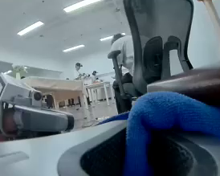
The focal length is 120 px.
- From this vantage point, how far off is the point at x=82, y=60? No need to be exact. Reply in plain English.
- Approximately 6.0 metres.
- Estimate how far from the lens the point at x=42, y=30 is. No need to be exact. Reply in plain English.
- The point at x=42, y=30 sits about 4.6 metres away.
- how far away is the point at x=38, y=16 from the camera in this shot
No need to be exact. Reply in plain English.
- Close to 3.8 metres.
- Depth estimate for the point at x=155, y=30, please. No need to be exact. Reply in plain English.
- 0.6 metres.
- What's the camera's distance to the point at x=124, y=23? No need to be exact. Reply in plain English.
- I'd estimate 4.8 metres.
